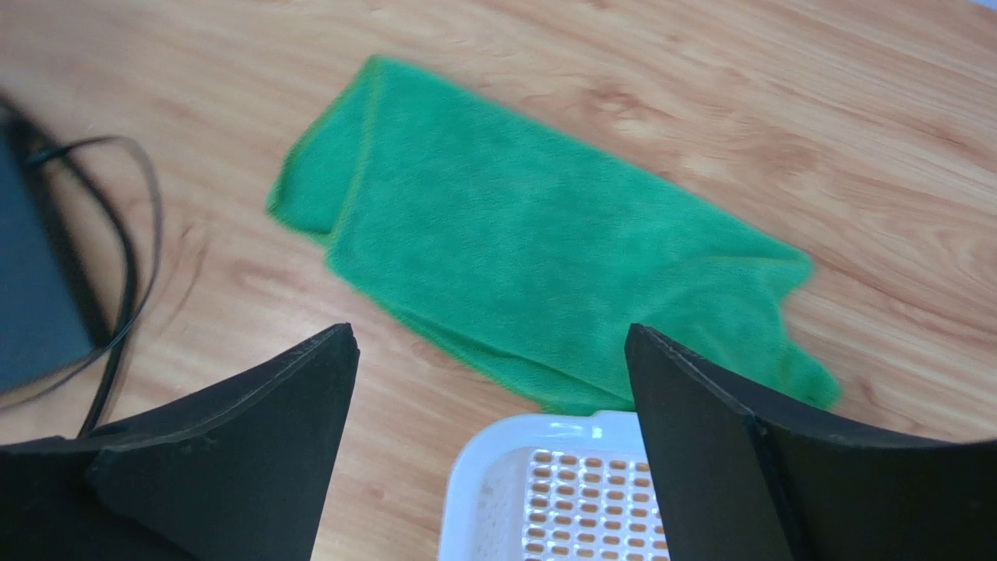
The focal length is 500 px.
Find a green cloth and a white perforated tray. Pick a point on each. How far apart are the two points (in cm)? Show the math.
Green cloth: pixel (526, 245), depth ≈ 31.0 cm
White perforated tray: pixel (550, 491), depth ≈ 32.2 cm
Difference in the image plane ≈ 15.8 cm
Depth difference = 32.2 − 31.0 = 1.2 cm
Distance = √(difference in the image plane² + depth difference²) = √(15.8² + 1.2²) = 15.8 cm
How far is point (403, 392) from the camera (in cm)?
32.5
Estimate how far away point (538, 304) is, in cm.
30.6
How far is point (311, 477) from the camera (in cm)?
11.4
